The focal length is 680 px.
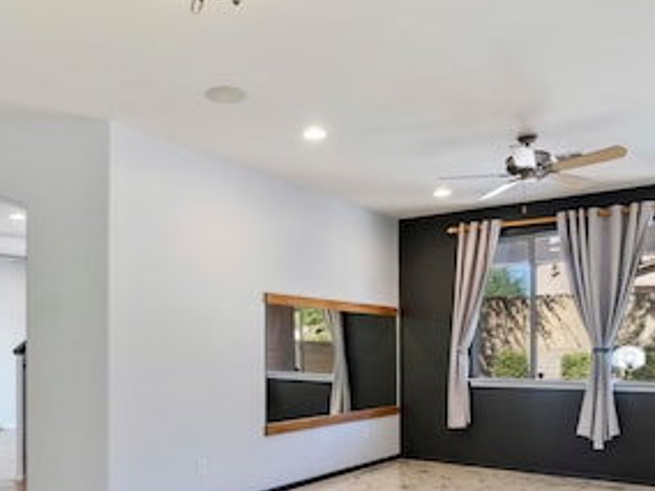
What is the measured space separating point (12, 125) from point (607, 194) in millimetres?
5042

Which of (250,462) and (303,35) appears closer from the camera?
(303,35)

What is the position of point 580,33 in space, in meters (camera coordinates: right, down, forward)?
(1.10, -0.92, 3.33)

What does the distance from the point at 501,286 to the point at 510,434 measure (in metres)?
1.47

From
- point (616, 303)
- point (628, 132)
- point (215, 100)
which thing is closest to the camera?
point (215, 100)

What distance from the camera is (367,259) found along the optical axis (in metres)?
6.93

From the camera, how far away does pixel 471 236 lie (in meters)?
7.04

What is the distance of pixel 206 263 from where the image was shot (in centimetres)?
484

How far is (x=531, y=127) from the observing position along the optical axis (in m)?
4.60

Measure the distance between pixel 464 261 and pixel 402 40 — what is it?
13.2 ft

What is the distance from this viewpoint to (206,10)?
2.93 m

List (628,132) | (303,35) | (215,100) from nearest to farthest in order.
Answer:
(303,35) < (215,100) < (628,132)

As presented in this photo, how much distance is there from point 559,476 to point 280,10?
17.0 ft

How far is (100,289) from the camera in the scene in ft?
13.2

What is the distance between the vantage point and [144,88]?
3725 millimetres

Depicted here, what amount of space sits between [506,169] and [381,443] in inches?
125

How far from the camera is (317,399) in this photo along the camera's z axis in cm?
597

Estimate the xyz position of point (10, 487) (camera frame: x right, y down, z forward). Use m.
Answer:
(-2.79, 2.12, 5.44)

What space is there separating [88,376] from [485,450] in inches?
171

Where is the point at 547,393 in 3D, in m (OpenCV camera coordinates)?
(2.07, 1.44, 6.60)

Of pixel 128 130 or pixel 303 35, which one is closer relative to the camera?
pixel 303 35

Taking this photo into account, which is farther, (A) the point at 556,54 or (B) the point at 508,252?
(B) the point at 508,252

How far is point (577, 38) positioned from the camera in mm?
3377
